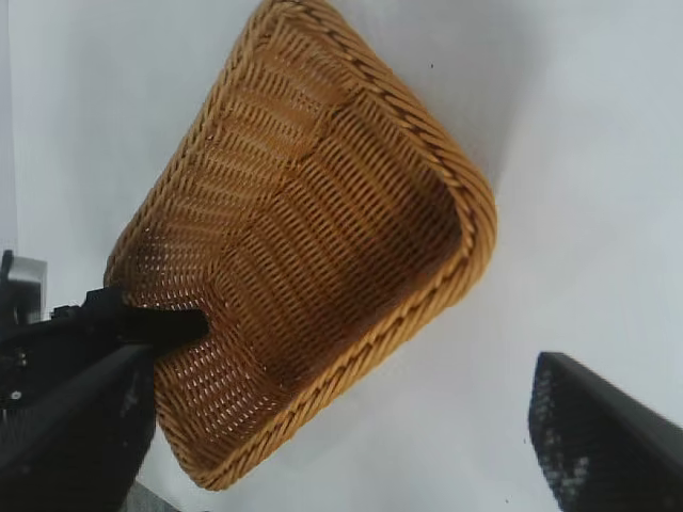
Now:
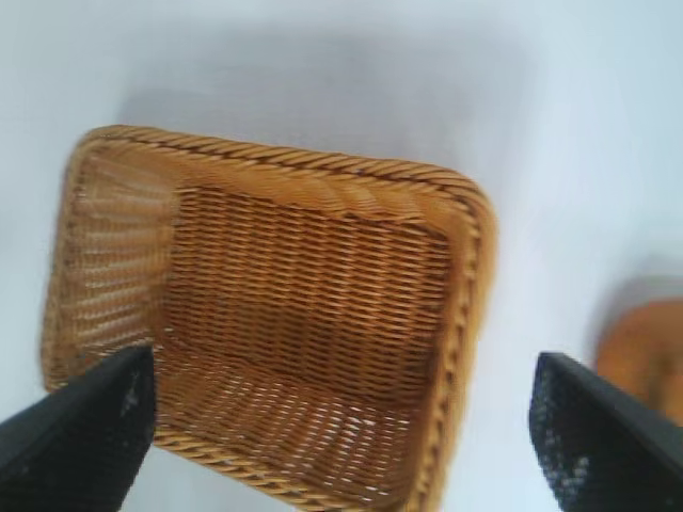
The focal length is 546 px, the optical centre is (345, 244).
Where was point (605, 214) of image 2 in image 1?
out of view
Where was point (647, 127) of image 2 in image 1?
out of view
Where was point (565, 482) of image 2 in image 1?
on the gripper
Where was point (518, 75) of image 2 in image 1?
out of view
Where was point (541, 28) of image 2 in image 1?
out of view
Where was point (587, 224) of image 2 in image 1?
out of view
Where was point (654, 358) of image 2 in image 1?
out of view
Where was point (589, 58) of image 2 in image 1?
out of view
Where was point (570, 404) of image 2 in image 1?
on the gripper
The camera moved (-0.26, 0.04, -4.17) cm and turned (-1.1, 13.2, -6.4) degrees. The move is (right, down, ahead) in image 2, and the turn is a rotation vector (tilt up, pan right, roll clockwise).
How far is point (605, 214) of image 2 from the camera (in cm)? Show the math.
Same point in image 1: out of view, so can't triangulate
Depth ≈ 31.4 cm
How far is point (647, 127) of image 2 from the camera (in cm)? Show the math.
Same point in image 1: out of view, so can't triangulate
Depth ≈ 30.7 cm
